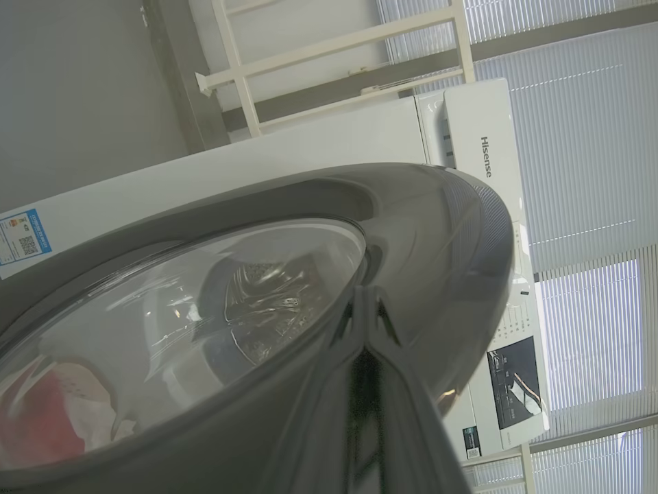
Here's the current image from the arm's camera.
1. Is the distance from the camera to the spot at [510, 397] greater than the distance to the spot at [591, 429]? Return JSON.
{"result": false}
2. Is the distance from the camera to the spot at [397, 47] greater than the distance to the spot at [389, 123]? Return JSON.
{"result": true}
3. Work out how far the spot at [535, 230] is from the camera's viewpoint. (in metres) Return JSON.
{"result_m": 1.40}
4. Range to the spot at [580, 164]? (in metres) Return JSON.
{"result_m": 1.33}
